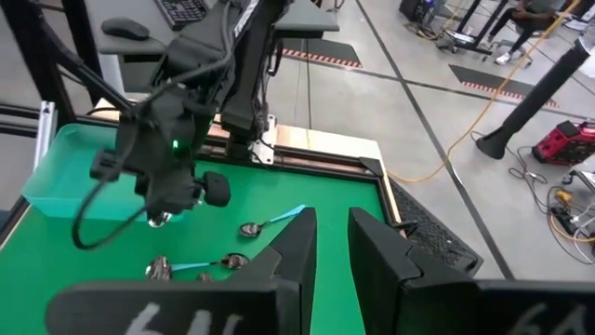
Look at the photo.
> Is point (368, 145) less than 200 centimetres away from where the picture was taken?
yes
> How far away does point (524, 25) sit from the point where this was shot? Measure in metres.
4.081 metres
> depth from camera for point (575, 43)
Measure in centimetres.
202.9 centimetres
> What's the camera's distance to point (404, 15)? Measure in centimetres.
468.2 centimetres
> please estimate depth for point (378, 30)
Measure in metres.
4.021 metres
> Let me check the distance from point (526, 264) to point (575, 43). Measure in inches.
59.9 inches
